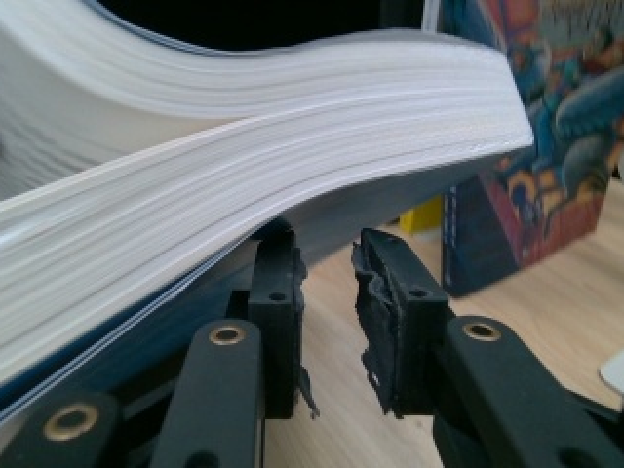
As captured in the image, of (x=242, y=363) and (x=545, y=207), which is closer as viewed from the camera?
(x=242, y=363)

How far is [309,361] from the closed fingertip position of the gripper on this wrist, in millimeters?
172

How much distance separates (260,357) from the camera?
0.205 feet

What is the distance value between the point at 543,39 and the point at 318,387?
25.4cm

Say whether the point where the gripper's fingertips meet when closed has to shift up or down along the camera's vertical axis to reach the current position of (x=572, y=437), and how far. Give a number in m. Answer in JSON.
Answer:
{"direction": "down", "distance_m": 0.017}

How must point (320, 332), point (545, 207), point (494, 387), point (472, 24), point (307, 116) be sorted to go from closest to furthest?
1. point (494, 387)
2. point (307, 116)
3. point (472, 24)
4. point (320, 332)
5. point (545, 207)

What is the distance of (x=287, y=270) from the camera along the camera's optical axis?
0.279ft

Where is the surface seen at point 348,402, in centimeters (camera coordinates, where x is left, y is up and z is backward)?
(-2.0, -9.7, -24.4)

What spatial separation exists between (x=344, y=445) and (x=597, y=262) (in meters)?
0.258

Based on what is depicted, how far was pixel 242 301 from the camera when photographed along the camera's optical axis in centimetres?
8.6

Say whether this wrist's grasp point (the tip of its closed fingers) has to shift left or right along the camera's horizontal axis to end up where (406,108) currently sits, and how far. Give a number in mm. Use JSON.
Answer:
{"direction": "right", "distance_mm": 20}

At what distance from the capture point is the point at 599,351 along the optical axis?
0.271 meters

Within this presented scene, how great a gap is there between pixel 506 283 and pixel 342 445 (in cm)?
18.2

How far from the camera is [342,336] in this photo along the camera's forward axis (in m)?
0.285

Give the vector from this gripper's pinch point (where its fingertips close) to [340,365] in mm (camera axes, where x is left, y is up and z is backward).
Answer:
(-14, -75, -153)

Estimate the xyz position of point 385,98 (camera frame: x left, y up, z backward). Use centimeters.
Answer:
(-1.8, 3.3, -10.3)

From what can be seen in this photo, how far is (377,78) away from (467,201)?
0.199 meters

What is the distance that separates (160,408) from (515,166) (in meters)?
0.295

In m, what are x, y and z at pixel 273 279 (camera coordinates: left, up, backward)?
(0.007, -0.009, -0.081)

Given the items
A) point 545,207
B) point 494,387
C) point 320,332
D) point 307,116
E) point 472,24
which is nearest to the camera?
point 494,387

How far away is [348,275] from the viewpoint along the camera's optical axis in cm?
33.7

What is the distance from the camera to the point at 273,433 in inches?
8.96

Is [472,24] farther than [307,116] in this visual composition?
Yes

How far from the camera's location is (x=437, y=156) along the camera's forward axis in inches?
4.10

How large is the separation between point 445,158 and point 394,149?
0.015 meters

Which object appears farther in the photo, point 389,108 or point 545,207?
point 545,207

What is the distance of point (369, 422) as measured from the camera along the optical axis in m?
0.233
